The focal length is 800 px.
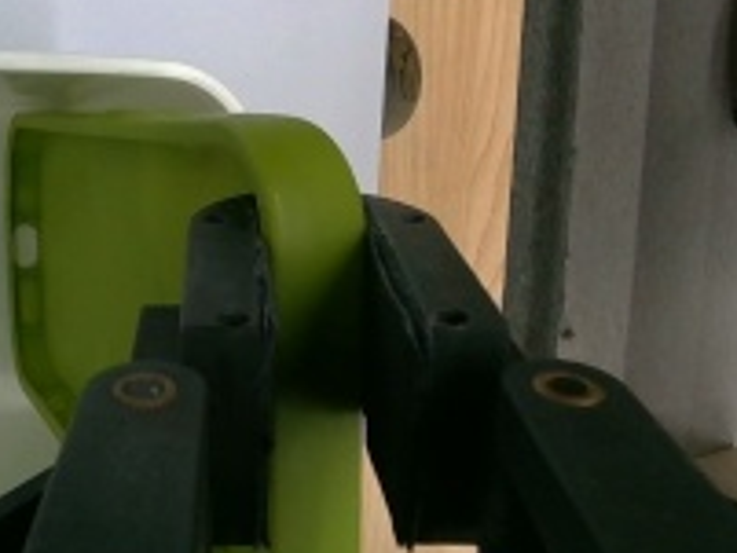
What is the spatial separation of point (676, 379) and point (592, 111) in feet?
2.019

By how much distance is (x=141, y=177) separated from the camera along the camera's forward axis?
16.6cm

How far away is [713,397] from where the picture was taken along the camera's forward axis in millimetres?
1851

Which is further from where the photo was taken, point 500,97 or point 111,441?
point 500,97

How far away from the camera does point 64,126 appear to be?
0.178 metres

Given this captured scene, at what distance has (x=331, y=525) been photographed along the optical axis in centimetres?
10.1

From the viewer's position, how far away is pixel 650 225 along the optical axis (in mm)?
1610

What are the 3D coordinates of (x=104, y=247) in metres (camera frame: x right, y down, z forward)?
(-0.063, -0.007, 0.183)

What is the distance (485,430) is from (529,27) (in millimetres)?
1329

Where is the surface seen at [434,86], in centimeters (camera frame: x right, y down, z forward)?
(2.7, -8.0, 33.8)

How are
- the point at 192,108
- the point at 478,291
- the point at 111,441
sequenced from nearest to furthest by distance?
1. the point at 111,441
2. the point at 478,291
3. the point at 192,108

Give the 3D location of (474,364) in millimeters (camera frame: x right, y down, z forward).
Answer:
(10, 8, 79)

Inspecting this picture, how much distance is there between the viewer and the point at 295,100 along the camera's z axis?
269mm

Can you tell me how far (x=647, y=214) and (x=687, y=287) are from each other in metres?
0.219

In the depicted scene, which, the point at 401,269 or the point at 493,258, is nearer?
the point at 401,269

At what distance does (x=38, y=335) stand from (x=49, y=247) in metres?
0.027

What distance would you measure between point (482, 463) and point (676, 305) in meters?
1.725

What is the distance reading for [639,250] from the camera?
5.245 feet

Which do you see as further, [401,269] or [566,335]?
[566,335]

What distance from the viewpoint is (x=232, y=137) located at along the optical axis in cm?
10.5

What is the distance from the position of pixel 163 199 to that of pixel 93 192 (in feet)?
0.104

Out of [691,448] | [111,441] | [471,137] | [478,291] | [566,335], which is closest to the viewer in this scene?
[111,441]

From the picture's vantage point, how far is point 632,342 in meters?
1.623
